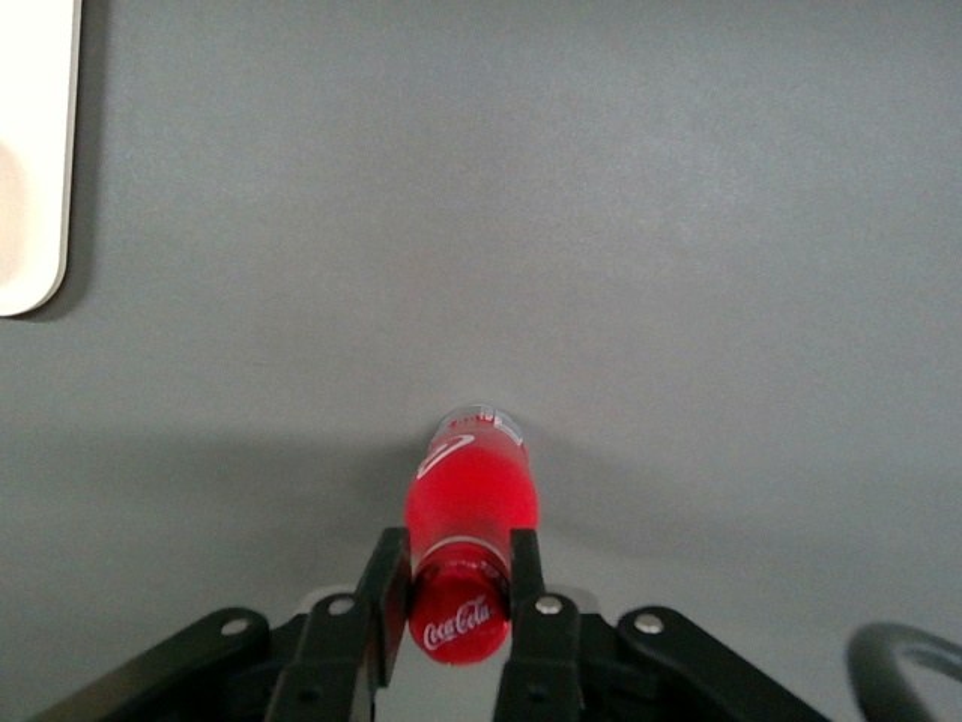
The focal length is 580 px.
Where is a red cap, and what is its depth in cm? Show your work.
Location: (459, 617)
Opposite edges: (459, 542), (459, 664)
Apparent span = 664 - 542 = 122 px
True span ≈ 2.8 cm
Distance = focal length · true span / apparent span = 580 · 2.8 / 122 = 13.3 cm
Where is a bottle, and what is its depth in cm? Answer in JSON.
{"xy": [472, 492], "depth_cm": 18.3}
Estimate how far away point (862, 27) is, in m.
0.308
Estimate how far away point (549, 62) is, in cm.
30.9
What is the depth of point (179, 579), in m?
0.336
